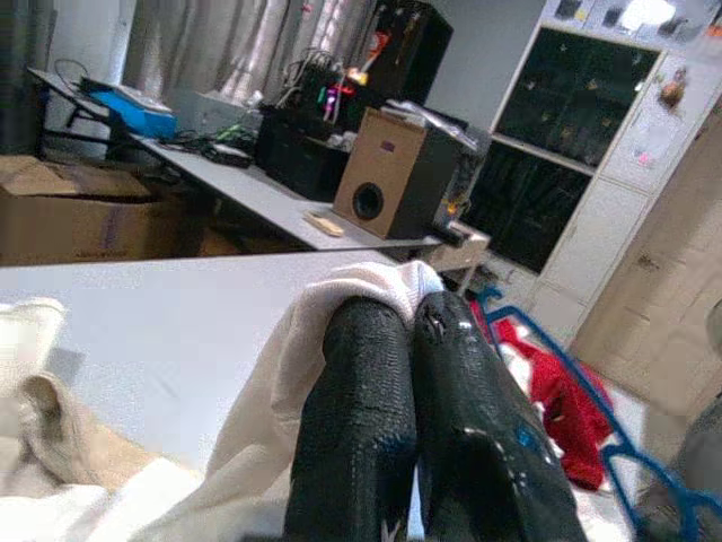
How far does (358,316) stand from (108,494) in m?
0.28

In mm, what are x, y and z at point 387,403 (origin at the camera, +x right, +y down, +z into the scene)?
(3, 18, 62)

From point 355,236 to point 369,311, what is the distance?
1.17 m

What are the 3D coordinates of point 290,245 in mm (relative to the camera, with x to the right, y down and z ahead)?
(-178, -66, 1133)

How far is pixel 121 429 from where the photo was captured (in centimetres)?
37.2

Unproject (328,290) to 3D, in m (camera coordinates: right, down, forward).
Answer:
(-0.006, 0.004, 0.088)

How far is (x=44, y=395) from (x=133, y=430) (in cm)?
7.7

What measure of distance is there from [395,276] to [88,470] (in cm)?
30.0

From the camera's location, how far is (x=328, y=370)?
2.74 inches

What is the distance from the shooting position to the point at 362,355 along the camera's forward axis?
6.9 cm

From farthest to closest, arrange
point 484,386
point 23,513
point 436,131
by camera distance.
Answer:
point 436,131, point 23,513, point 484,386

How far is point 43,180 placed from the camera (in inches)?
45.38

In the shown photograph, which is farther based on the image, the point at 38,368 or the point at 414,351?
the point at 38,368

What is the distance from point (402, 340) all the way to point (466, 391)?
0.01 meters

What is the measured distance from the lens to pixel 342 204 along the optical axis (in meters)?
1.39

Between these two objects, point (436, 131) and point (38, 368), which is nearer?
point (38, 368)

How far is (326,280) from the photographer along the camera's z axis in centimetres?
9.0

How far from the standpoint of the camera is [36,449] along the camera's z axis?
29.5 centimetres

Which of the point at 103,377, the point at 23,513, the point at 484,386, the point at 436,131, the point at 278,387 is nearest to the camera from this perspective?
the point at 484,386

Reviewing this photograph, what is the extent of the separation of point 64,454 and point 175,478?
7.4 cm

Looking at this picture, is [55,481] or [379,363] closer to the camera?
[379,363]

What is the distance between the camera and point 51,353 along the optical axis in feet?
1.38

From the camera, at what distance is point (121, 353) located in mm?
457
